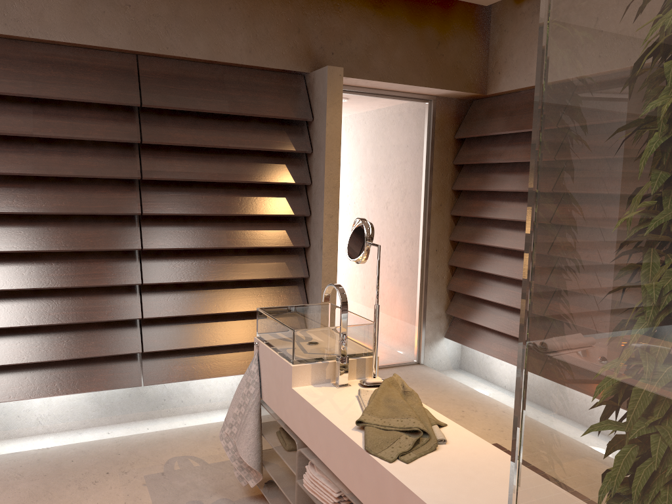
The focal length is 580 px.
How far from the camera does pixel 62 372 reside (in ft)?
10.1

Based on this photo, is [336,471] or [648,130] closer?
[648,130]

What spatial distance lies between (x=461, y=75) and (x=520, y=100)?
43cm

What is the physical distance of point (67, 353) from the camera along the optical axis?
303cm

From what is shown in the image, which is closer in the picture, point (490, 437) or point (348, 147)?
point (490, 437)

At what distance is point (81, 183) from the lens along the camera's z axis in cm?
303

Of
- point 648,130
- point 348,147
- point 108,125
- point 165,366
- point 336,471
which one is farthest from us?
point 348,147

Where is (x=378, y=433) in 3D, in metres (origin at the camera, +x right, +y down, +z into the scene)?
(0.12, 0.51, 1.63)

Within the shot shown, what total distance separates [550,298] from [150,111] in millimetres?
2708

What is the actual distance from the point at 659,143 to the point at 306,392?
1.47 metres

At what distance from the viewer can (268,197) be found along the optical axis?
346 cm

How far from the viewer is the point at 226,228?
3.37 meters

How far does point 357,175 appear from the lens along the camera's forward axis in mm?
4045

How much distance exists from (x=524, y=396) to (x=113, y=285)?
2.56 m

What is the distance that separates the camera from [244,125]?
3.37 meters

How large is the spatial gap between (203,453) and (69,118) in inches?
71.2

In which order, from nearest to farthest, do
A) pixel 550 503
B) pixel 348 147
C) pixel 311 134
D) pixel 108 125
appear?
pixel 550 503, pixel 108 125, pixel 311 134, pixel 348 147

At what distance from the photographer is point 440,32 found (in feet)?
12.7

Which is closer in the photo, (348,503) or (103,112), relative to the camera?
(348,503)

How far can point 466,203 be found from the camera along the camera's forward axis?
4.28 m

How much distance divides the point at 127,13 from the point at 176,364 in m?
1.92

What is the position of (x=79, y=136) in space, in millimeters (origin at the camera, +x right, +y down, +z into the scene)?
(-1291, -583, 2932)

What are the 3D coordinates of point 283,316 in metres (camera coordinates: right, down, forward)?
(-0.22, 0.27, 2.45)
